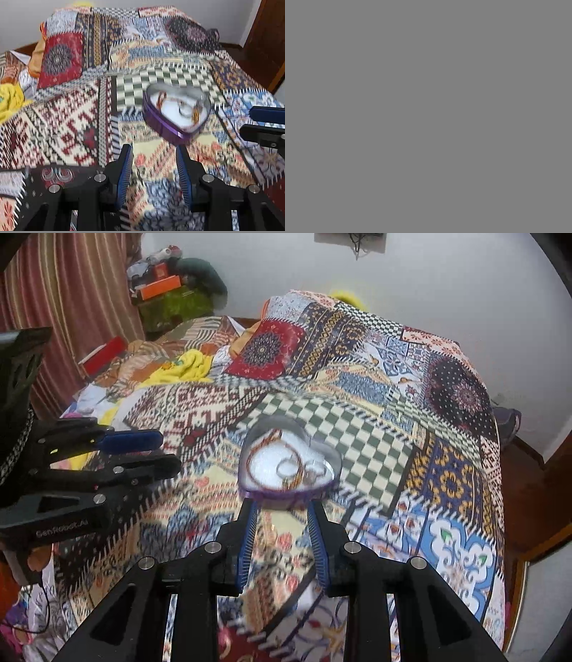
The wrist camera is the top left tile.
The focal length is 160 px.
> What distance is there between the patchwork bedspread at (73, 133) and the purple heart-shaped tin at (175, 111)?
0.146 m
> How far apart are the spot at (53, 49) and the spot at (174, 206) in real space, point to point?
0.548 m
> Report the depth value at the patchwork bedspread at (73, 133).
0.204 m
> How far is the purple heart-shaped tin at (175, 111) from where the picture was taken?
0.210 m
> What distance is the spot at (174, 206) from the camera at?
0.147 m
